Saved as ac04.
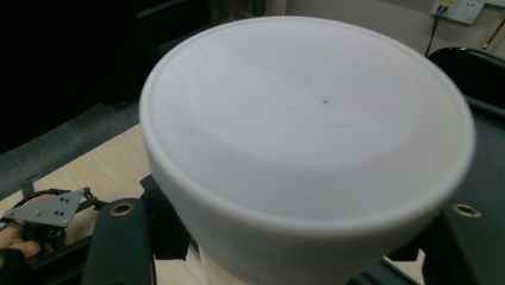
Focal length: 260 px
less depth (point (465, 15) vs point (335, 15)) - Point (465, 15).
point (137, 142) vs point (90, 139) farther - Point (90, 139).
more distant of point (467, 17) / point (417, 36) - Point (417, 36).
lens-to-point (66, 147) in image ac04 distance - 1.34 m.
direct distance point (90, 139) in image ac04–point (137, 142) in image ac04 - 0.96 m.
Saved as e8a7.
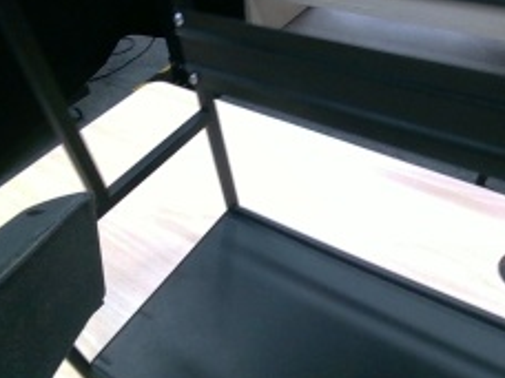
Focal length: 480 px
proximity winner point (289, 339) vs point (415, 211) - Point (289, 339).
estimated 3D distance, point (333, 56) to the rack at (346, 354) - 0.25 m.
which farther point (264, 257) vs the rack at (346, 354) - Point (264, 257).
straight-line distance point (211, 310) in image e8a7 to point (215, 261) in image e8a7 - 0.05 m.
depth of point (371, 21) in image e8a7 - 2.03 m.
